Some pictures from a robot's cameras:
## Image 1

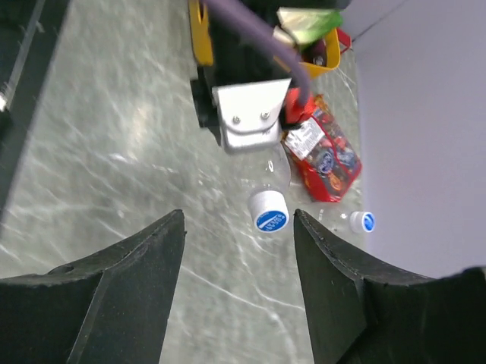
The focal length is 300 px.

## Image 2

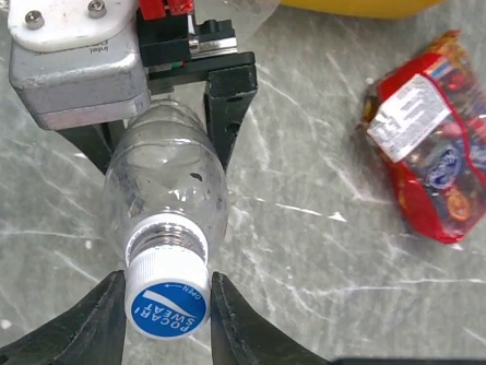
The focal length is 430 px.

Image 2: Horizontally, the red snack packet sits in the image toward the right.
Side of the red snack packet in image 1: right.
